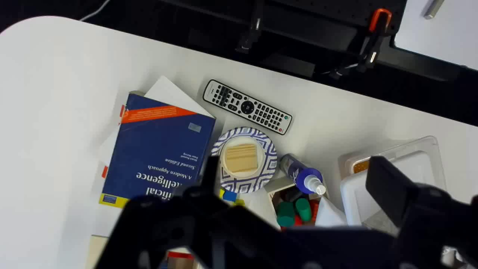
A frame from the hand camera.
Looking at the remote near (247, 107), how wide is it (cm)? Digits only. 4.9
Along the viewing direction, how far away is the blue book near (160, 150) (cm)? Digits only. 56.8
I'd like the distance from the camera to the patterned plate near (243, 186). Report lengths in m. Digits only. 0.627
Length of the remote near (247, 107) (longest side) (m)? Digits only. 0.206
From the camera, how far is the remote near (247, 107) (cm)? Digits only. 60.6
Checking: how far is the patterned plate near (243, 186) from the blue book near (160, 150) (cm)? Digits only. 20.1
